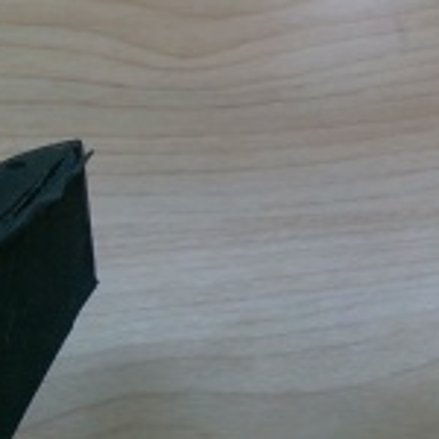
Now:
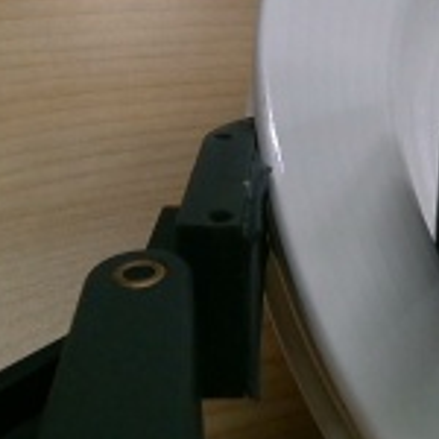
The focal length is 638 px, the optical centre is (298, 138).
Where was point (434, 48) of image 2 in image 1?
out of view
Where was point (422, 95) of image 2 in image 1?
out of view
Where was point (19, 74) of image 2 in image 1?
out of view
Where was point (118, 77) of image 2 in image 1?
out of view
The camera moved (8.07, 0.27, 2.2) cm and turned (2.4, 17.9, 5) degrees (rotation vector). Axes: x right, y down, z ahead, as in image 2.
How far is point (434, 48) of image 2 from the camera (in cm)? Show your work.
In image 1: out of view, so can't triangulate
Depth by eye ~ 14.6 cm
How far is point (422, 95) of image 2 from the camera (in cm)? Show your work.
In image 1: out of view, so can't triangulate
Depth by eye ~ 13.9 cm
